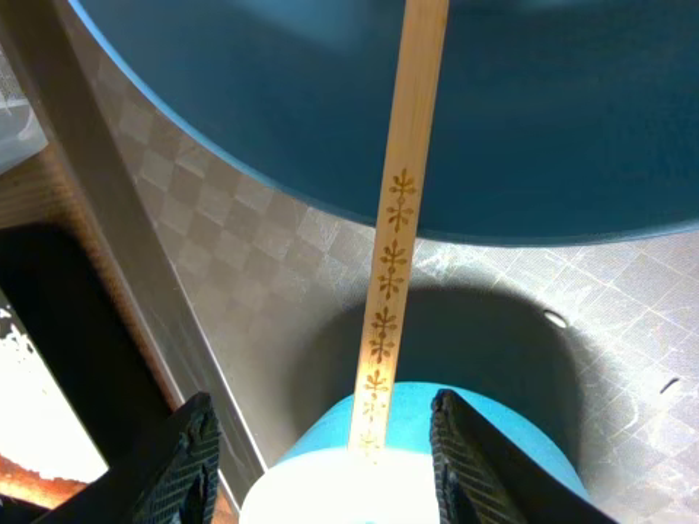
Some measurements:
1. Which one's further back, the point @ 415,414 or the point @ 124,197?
the point @ 124,197
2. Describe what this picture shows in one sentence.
Two dark ridged gripper fingers are near a light blue and white rounded object, with a patterned wooden stick running up from it across a large dark blue round object on a checked silvery surface.
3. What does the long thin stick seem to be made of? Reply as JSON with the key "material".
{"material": "wood or bamboo"}
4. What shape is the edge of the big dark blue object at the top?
Curved, like part of a circle.
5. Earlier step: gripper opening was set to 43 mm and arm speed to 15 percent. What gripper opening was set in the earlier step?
The gripper opening was set to 43 mm.
